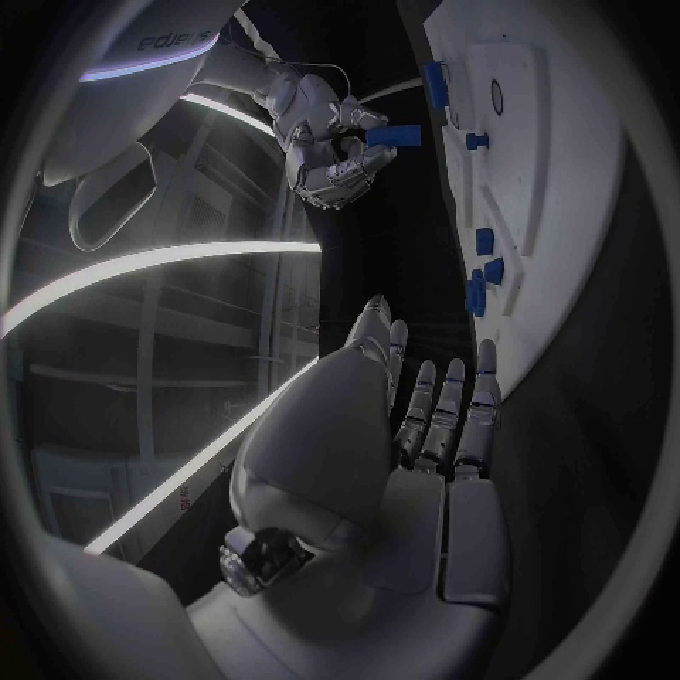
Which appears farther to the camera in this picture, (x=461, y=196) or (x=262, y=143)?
(x=262, y=143)

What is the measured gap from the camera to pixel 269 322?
253.4 cm

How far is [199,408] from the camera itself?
184.7 cm

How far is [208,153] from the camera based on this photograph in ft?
5.782

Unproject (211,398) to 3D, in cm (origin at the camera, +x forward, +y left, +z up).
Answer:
(199.3, 160.1, -58.6)

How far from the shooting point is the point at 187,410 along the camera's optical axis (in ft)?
5.663

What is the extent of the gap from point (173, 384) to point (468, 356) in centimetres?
263.2

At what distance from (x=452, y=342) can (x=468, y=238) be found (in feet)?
3.011

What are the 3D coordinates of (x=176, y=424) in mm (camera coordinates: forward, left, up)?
(1601, 1876, -772)

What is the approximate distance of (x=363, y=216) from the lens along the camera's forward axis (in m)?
1.408

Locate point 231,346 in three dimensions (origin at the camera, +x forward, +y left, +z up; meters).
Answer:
(2.217, 1.413, -0.071)

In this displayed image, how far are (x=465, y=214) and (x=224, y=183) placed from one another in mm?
3067

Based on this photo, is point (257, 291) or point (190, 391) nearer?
point (190, 391)

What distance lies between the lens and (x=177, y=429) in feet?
5.286

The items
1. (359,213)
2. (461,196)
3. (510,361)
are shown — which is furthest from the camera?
(359,213)

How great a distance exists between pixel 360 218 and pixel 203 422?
2.483m

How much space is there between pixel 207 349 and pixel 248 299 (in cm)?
79.8

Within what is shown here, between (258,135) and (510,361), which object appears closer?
(510,361)

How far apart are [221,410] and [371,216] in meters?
2.441

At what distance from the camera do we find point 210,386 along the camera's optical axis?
6.417ft

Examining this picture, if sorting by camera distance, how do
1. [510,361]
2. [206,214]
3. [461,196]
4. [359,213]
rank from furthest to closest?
[206,214]
[359,213]
[461,196]
[510,361]

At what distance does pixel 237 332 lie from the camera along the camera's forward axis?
7.234ft

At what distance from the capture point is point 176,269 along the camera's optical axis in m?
1.590
